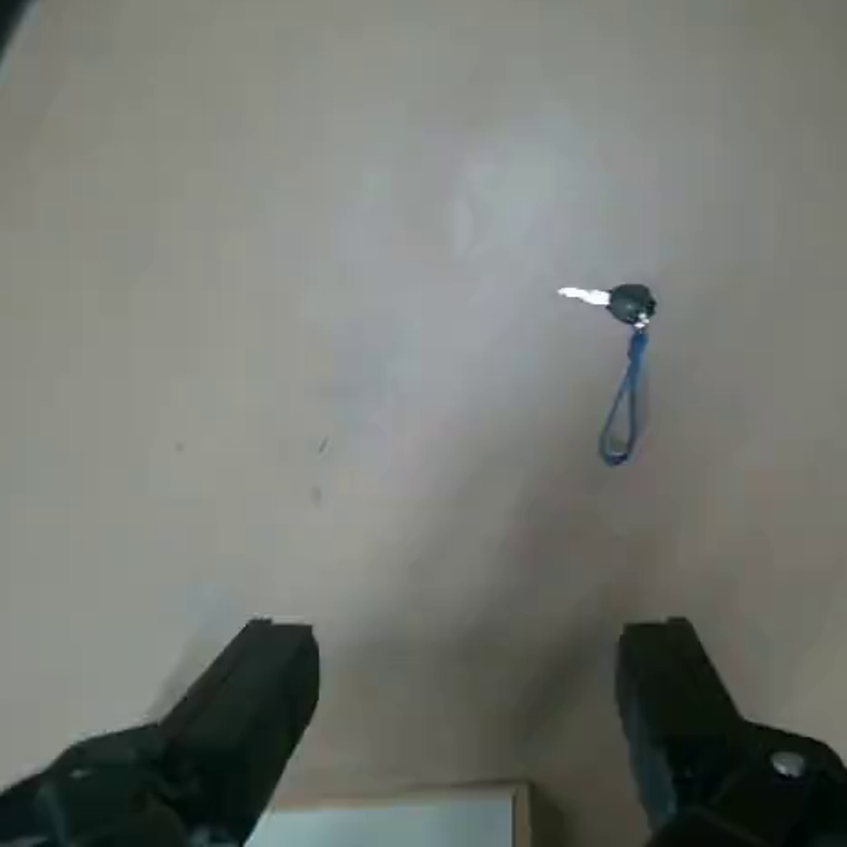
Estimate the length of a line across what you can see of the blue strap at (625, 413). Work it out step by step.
Physical size ≈ 8.2 cm
Opposite edges: (609, 465), (644, 355)
Size in the image = √((644 - 609)² + (465 - 355)²) = 115 px
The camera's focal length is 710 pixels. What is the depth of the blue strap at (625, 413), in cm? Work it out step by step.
Depth = focal length · physical size / size in the image = 710 · 8.2 / 115 = 50.6 cm
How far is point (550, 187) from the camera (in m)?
0.485
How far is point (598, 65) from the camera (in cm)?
47.5
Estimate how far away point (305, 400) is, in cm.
50.5
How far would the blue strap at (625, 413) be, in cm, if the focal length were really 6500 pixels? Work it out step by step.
Depth = focal length · physical size / size in the image = 6500 · 8.2 / 115 = 463.5 cm
